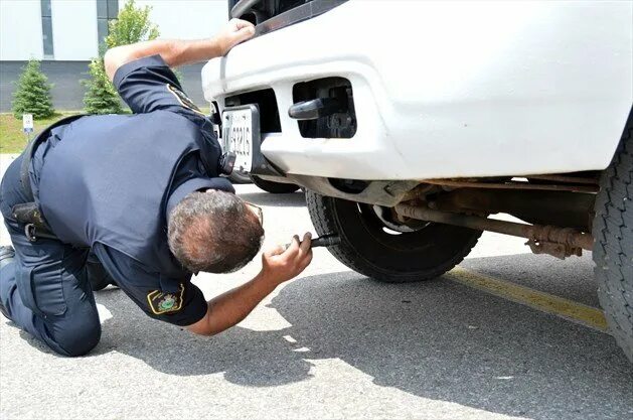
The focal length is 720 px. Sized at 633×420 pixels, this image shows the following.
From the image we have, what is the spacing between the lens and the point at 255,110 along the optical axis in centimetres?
209

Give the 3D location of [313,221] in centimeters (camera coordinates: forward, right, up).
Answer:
(305, -1, -5)

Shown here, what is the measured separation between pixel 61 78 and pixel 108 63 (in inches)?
1037

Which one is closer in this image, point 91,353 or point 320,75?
point 320,75

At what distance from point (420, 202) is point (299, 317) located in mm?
640

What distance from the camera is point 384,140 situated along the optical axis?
5.20 feet

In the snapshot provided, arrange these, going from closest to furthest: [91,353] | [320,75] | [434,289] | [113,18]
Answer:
[320,75]
[91,353]
[434,289]
[113,18]

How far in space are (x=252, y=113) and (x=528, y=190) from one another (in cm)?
107

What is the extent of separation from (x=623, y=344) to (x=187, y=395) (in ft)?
3.83

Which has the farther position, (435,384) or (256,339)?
(256,339)

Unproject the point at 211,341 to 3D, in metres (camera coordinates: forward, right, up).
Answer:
(2.50, -0.36, -0.46)

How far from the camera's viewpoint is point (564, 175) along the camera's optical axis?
1944mm

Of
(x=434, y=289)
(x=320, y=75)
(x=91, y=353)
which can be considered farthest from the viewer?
(x=434, y=289)

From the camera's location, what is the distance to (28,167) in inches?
91.2

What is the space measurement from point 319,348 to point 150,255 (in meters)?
0.74

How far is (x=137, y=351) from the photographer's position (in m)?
2.44

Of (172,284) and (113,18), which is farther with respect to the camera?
(113,18)

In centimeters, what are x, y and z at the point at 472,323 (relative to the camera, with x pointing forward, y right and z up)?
(263, 57, -42)

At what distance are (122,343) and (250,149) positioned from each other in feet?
2.98

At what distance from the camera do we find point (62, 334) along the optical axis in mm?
2346

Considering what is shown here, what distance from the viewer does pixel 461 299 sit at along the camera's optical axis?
2.95 meters

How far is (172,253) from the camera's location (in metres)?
1.91

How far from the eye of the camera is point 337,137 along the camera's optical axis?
182 cm
